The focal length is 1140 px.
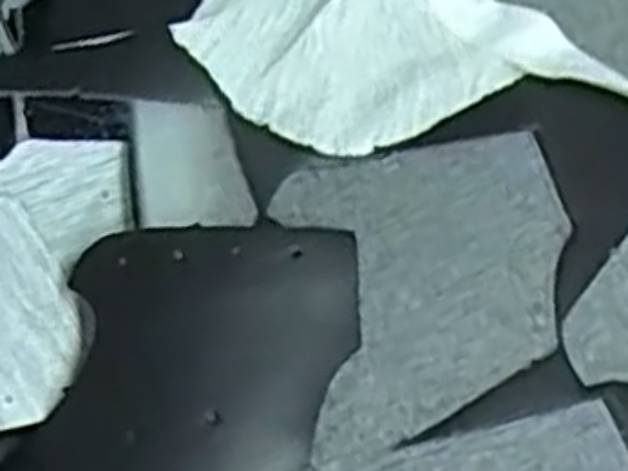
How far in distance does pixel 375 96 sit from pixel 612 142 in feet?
0.298

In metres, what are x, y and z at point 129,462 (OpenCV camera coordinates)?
(-0.059, 0.072, 0.365)

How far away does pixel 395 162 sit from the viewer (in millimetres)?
427

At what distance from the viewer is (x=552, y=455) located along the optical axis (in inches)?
15.57

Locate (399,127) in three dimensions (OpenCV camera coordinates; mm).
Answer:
(31, -40, 428)

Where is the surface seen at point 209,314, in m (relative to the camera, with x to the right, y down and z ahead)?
(-0.035, 0.027, 0.387)

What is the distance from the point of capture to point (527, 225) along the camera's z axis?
0.428 m

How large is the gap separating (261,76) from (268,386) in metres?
0.117

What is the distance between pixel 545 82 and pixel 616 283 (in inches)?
3.13

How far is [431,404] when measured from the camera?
0.396m

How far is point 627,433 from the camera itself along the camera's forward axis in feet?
1.324

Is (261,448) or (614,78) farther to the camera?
(614,78)

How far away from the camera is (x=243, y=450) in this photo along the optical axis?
374 mm

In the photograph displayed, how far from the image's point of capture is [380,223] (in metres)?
0.416

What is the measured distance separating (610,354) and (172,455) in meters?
0.157

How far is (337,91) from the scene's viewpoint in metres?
0.426

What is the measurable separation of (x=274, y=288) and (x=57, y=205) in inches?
3.58

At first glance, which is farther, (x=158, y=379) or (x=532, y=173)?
(x=532, y=173)

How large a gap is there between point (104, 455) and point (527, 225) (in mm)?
174

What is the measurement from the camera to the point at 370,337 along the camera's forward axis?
39.9cm
